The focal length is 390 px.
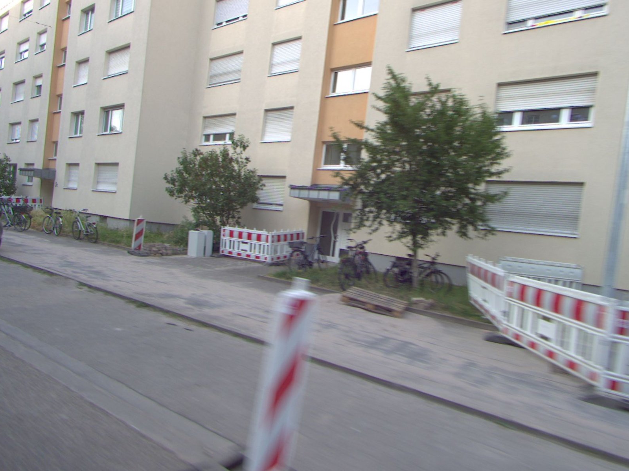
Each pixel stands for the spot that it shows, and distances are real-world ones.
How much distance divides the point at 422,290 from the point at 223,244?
8.43 m

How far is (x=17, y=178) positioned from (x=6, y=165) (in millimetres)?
2811

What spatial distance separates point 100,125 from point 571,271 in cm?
2162

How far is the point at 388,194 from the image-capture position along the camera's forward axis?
926 centimetres

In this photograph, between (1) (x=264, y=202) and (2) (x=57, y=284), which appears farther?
(1) (x=264, y=202)

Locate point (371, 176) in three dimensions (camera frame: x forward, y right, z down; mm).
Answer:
(9639, 1434, -1415)

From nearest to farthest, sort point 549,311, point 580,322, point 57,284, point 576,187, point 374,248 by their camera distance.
point 580,322
point 549,311
point 57,284
point 576,187
point 374,248

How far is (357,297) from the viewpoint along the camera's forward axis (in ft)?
24.7

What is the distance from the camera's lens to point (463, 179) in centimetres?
784

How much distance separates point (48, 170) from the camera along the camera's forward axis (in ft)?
81.8

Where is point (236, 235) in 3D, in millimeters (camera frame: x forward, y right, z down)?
(13806, -2717, 2)

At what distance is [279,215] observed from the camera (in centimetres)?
1606

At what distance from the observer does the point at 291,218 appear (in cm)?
1567

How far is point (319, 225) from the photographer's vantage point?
15630 millimetres

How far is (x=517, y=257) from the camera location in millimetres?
10581

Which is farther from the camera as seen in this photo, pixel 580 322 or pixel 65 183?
pixel 65 183

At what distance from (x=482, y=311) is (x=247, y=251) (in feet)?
30.4

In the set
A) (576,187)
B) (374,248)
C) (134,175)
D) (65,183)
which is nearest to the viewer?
(576,187)

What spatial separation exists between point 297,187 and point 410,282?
19.9ft

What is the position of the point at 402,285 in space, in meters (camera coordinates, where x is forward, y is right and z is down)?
(9.34, 2.15, 1.17)

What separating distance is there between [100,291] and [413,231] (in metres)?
6.56

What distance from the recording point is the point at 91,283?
24.7 feet

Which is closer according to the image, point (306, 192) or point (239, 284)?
point (239, 284)
